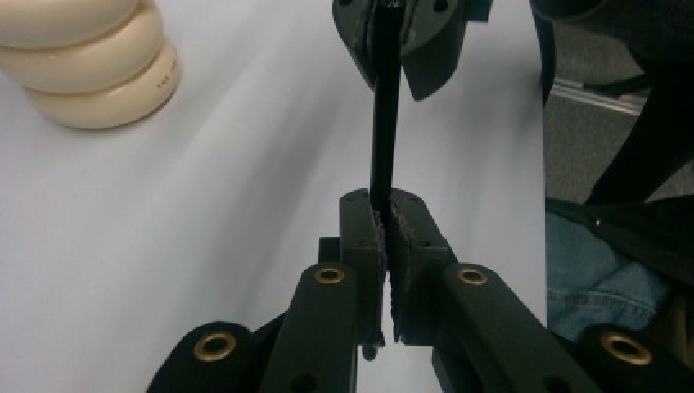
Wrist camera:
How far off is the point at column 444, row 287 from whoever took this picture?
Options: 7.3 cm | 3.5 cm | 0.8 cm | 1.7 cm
7.3 cm
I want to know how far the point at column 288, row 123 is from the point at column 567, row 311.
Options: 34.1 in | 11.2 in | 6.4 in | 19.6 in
11.2 in
